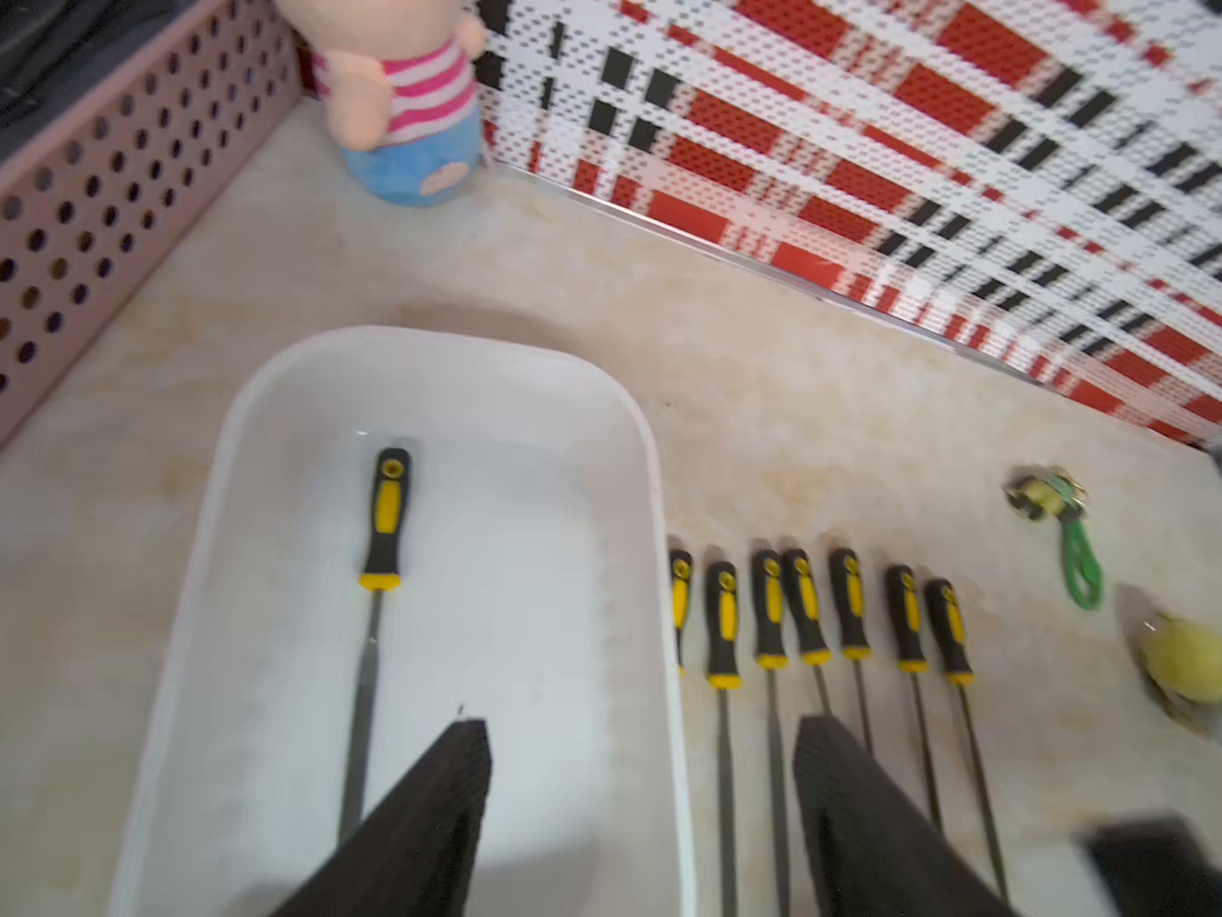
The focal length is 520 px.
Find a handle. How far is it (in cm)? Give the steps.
Position in the image: (391, 466)
Edges: (378, 590), (394, 448)
Size in the image = √((394 − 378)² + (590 − 448)²) = 143 px
Actual size ≈ 6.2 cm
Distance = focal length × actual size / size in the image = 520 × 6.2 / 143 = 22.5 cm
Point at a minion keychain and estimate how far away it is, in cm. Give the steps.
Position in the image: (1042, 494)
Edges: (1032, 474), (1103, 582)
Size in the image = √((1103 − 1032)² + (582 − 474)²) = 129 px
Actual size ≈ 10.3 cm
Distance = focal length × actual size / size in the image = 520 × 10.3 / 129 = 41.5 cm
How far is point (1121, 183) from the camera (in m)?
0.374
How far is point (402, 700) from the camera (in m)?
0.224
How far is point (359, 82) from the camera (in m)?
0.242
